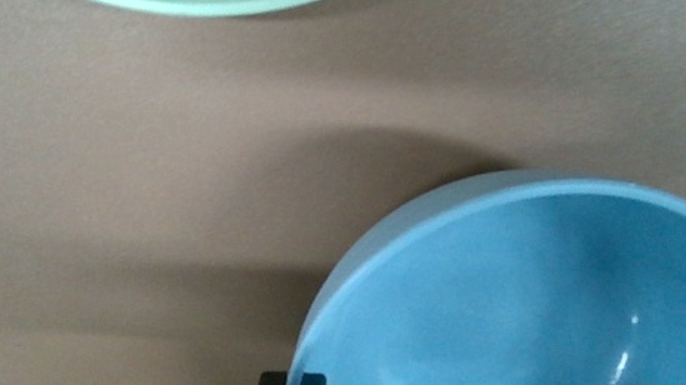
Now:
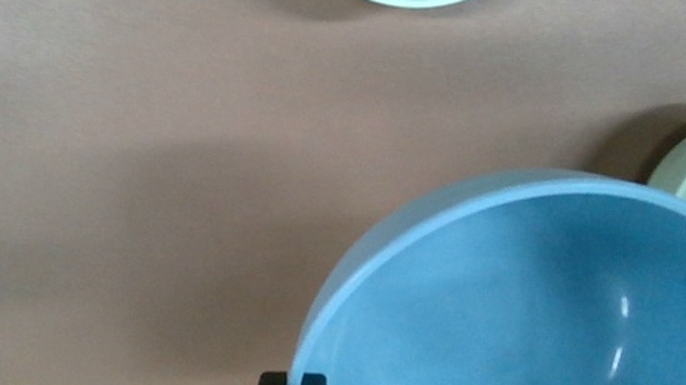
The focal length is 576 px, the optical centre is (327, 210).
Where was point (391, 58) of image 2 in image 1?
out of view
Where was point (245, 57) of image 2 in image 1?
out of view
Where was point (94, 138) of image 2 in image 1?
[674, 182]
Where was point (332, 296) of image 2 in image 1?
moved
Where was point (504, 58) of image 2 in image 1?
out of view
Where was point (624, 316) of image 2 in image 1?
moved
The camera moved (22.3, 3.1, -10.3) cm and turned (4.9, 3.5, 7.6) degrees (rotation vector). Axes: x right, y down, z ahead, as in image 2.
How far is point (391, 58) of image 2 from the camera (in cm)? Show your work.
Same point in image 1: out of view, so can't triangulate
Depth by eye ≈ 30.4 cm
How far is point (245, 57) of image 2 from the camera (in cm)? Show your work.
Same point in image 1: out of view, so can't triangulate
Depth by eye ≈ 29.6 cm
